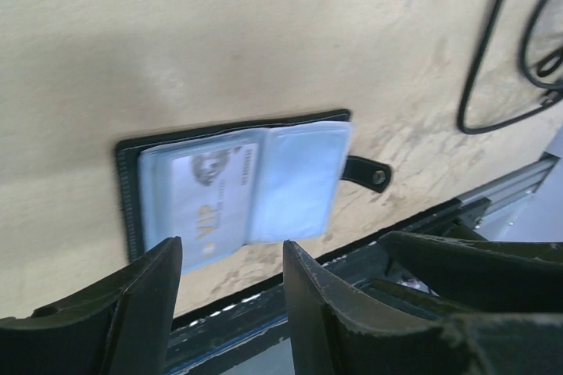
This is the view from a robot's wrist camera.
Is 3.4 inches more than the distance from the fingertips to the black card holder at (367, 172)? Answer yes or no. No
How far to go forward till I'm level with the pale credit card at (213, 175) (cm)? 5.2 centimetres.
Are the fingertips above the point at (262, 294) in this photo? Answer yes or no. Yes.
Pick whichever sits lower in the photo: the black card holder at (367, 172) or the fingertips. In the photo, the fingertips appear lower than the black card holder at (367, 172).
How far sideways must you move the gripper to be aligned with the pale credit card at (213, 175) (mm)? Roughly 12 millimetres to the left.
